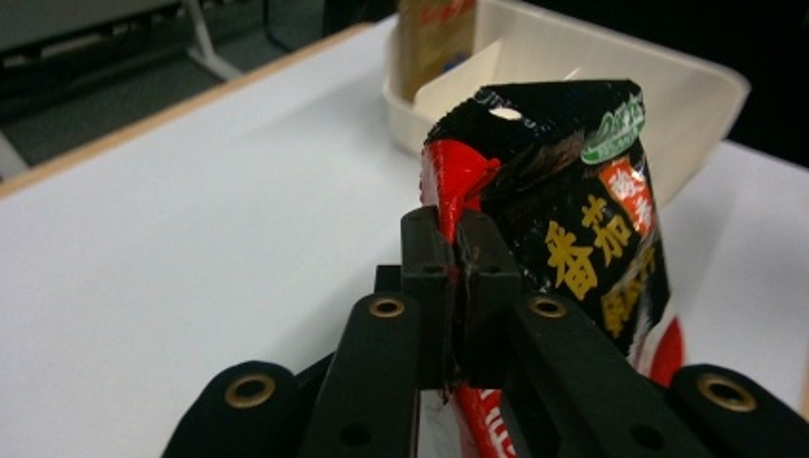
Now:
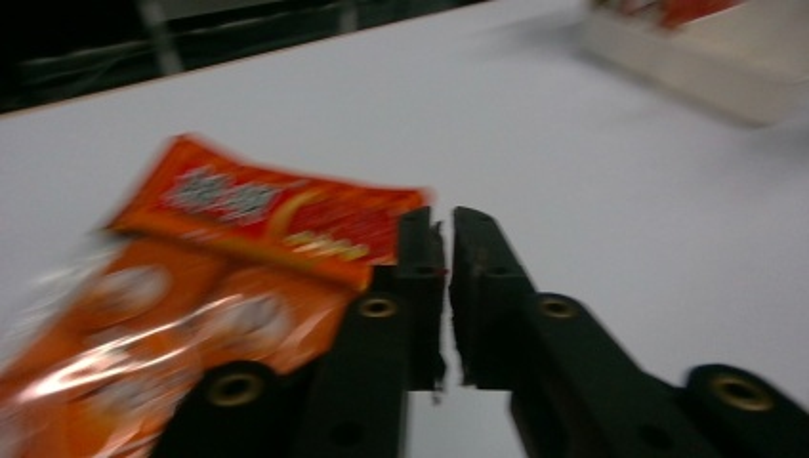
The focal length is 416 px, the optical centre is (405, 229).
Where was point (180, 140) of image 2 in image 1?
out of view
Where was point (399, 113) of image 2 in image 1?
[100, 346]
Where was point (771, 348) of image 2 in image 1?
out of view
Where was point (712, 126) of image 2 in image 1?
hidden
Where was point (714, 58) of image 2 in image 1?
hidden
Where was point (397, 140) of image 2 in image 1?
[79, 419]
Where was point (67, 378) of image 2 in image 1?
out of view
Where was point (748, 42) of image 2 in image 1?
hidden
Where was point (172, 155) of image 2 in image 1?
out of view
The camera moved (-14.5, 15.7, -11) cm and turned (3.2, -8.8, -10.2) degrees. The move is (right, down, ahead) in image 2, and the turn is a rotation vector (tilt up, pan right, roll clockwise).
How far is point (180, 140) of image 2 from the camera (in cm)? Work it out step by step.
In image 1: out of view, so can't triangulate
Depth by eye ≈ 28.5 cm
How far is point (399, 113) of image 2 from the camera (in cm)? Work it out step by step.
In image 1: (100, 346)
Lens distortion: small
With the camera's turn undone = (100, 346) rotated by (-3.2, 8.8, 10.2) degrees = (170, 313)
Disparity in x = 170 - 399 = -229 px
Pixels from centre = 170 - 405 = -235 px
Depth = (focal length × move right - pixels from centre × move ahead) / disparity = (416 × (-14.5) - (-235) × (-11)) / (-229) = (-6032 - 2585) / (-229) = -8617 / (-229) = 37.6 cm
